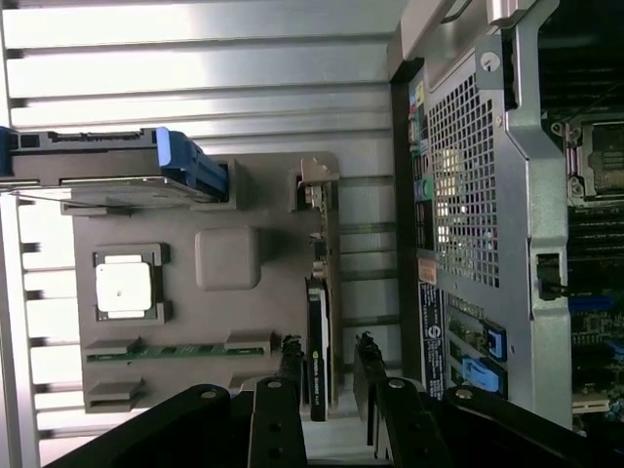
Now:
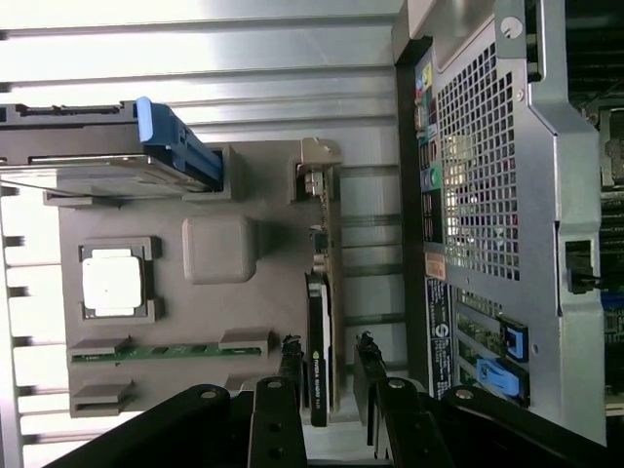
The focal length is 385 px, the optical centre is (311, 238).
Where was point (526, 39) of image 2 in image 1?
[504, 71]
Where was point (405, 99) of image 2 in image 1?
[399, 115]
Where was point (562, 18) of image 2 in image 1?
[535, 52]
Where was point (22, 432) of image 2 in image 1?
[39, 427]
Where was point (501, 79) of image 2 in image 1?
[483, 104]
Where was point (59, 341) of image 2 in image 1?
[74, 342]
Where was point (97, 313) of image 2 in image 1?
[110, 315]
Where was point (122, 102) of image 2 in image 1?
[142, 129]
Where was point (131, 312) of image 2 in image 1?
[141, 314]
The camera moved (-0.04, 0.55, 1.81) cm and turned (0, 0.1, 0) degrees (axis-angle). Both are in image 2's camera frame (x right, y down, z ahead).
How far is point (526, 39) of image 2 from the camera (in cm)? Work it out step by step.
In image 1: (504, 71)
Lens distortion: small
Without the rotation = (504, 71) rotated by (0, -0.1, 0) degrees = (503, 71)
Shift in y = 71 - 39 = 32 px
Pixels from centre = 71 - 238 = -167 px
Depth = (focal length × move down - pixels from centre × move ahead) / shift = (385 × 0.55 - (-167) × 1.81) / 32 = (211.75 - (-302.27)) / 32 = 514.02 / 32 = 16.1 cm
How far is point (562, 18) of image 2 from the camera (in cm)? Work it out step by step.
In image 1: (535, 52)
Lens distortion: small
Without the rotation = (535, 52) rotated by (0, -0.1, 0) degrees = (534, 52)
Shift in y = 52 - 18 = 34 px
Pixels from centre = 52 - 238 = -186 px
Depth = (focal length × move down - pixels from centre × move ahead) / shift = (385 × 0.55 - (-186) × 1.81) / 34 = (211.75 - (-336.66)) / 34 = 548.41 / 34 = 16.1 cm
